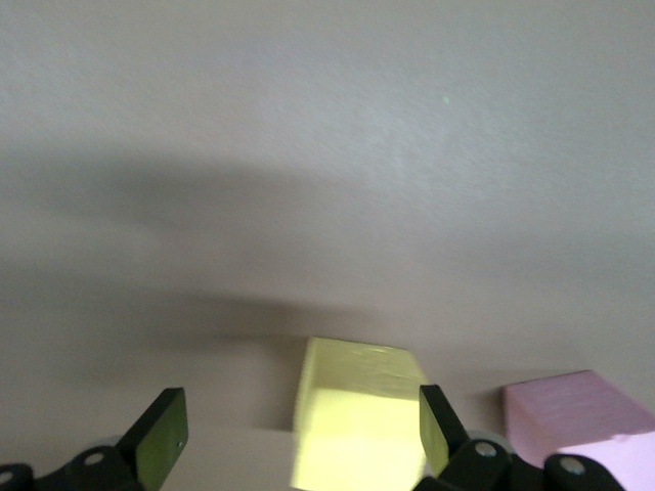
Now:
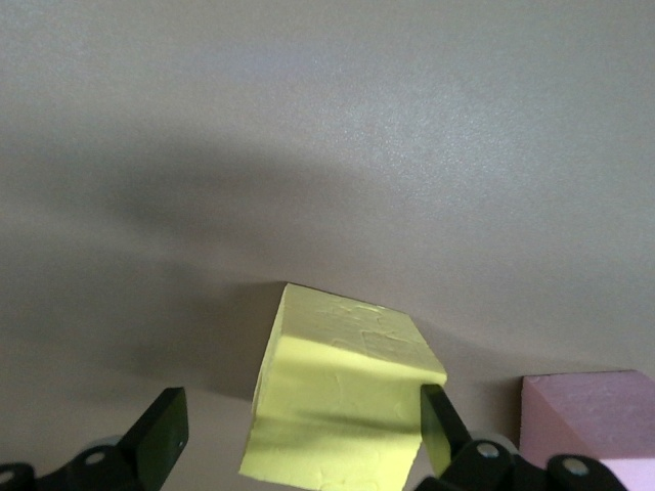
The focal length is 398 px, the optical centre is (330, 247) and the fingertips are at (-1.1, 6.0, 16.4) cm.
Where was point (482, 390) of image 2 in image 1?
[471, 401]
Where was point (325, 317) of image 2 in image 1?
[348, 365]
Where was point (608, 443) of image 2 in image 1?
[568, 434]
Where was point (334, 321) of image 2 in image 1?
[354, 368]
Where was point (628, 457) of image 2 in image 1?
[582, 444]
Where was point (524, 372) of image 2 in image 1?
[503, 383]
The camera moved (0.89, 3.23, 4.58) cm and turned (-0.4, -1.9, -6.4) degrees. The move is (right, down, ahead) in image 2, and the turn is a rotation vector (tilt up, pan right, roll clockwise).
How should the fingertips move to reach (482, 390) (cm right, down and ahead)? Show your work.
Same point in image 1: (471, 401)
Lens distortion: small, but the shift is too small to rely on once the turn is undone
Depth by eye ≈ 20.2 cm
Right of the camera = (x - centre x) · depth / focal length = (482 - 330) · 20.2 / 398 = 7.7 cm
Down from the camera = (y - centre y) · depth / focal length = (390 - 247) · 20.2 / 398 = 7.3 cm
Offset = (right, down, depth) - fingertips = (7.7, 7.3, 20.2) - (-1.1, 6.0, 16.4) = (8.8, 1.3, 3.8) cm
Between the fingers? no
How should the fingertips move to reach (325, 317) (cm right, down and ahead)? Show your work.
Same point in image 1: (348, 365)
Lens distortion: small
With the camera's turn undone = (348, 365) rotated by (0.4, 1.9, 6.4) degrees = (348, 364)
Disparity in y = 364 - 317 = 47 px
Pixels from centre = 364 - 247 = 117 px
Depth = (focal length · move down - pixels from centre · move ahead) / disparity = (398 · 3.23 - 117 · 4.58) / 47 = (1285.54 - 535.86) / 47 = 749.68 / 47 = 16.0 cm
Right of the camera = (x - centre x) · depth / focal length = (325 - 330) · 16.0 / 398 = -0.2 cm
Down from the camera = (y - centre y) · depth / focal length = (317 - 247) · 16.0 / 398 = 2.8 cm
Offset = (right, down, depth) - fingertips = (-0.2, 2.8, 16.0) - (-1.1, 6.0, 16.4) = (0.9, -3.2, -0.4) cm
Between the fingers? no
